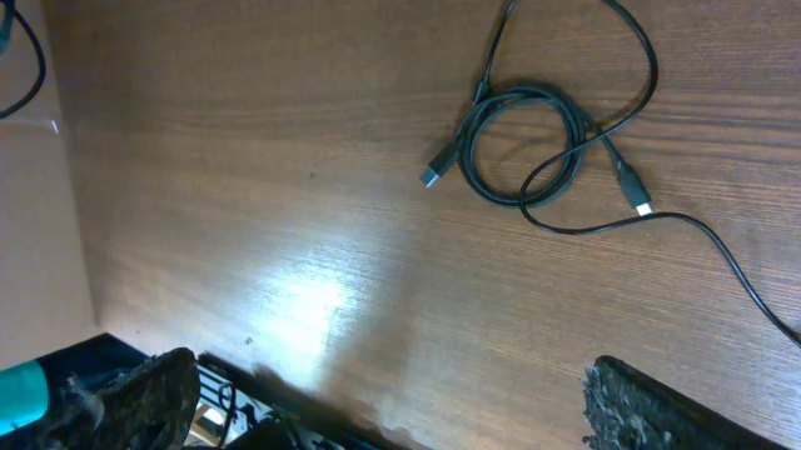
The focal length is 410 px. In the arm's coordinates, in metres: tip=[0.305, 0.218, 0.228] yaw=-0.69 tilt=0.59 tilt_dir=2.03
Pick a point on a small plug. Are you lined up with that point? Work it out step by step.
Small plug: at (632, 186)
Spot straight below the gripper: (570, 219)
Gap right in the image ≈ 0.037 m
Gap up in the image ≈ 0.026 m
Image right, in the arm's axes = (cos(yaw), sin(yaw)) = (cos(-0.69), sin(-0.69)) = (0.771, -0.637)
Image up, in the arm's axes = (-sin(yaw), cos(yaw)) = (0.637, 0.771)
Move = gap right × image right + gap up × image up = 0.037 × (0.771, -0.637) + 0.026 × (0.637, 0.771) = (0.045, -0.004) m
Target = tip + move = (0.305, 0.218) + (0.045, -0.004) = (0.350, 0.214) m
Length of the move = √(0.045² + (-0.004)²) = 0.045 m
Lined up (within 0.02 m)? 0.045 ≥ 0.02, so no
